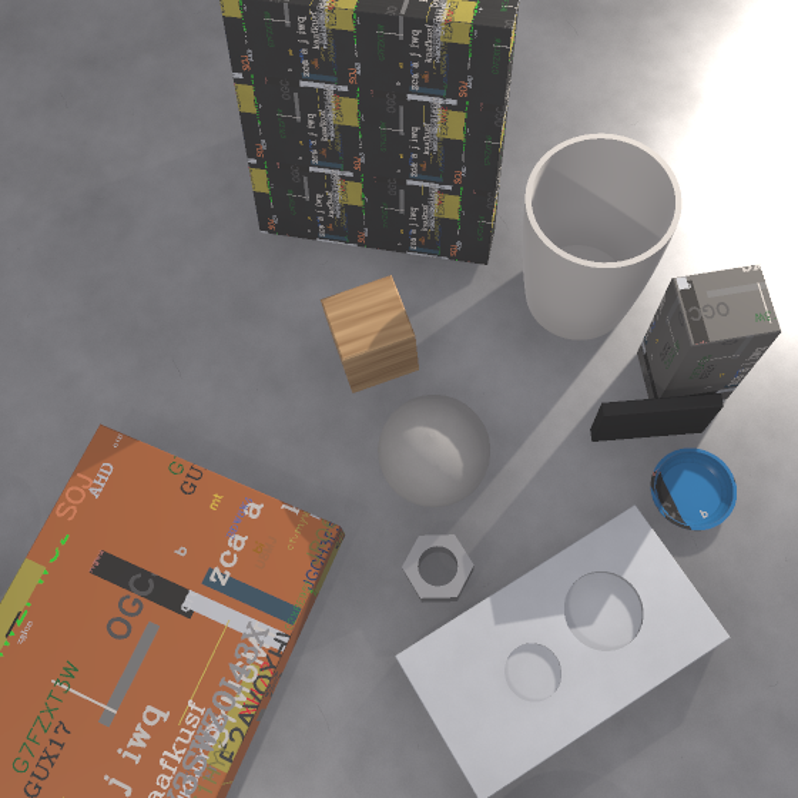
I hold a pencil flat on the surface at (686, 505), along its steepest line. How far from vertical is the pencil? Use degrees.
~90 degrees
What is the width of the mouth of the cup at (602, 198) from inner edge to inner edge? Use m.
~0.08 metres
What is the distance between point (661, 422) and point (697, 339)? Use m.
~0.08 metres
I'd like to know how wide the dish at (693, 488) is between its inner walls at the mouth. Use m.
~0.05 metres
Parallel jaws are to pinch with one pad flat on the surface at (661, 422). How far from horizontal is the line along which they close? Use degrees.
~0 degrees
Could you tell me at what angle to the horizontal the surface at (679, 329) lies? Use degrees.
~89 degrees
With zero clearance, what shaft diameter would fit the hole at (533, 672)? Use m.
~0.03 metres
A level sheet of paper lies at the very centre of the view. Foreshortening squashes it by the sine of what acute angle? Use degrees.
~70 degrees
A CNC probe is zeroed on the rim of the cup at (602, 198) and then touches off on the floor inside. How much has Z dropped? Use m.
~0.12 metres
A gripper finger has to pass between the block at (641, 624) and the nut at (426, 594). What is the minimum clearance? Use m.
~0.01 metres
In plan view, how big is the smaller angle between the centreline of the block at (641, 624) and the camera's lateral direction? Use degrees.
~31 degrees
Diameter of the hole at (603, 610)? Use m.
~0.05 metres
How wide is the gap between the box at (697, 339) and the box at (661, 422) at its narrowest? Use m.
~0.01 metres
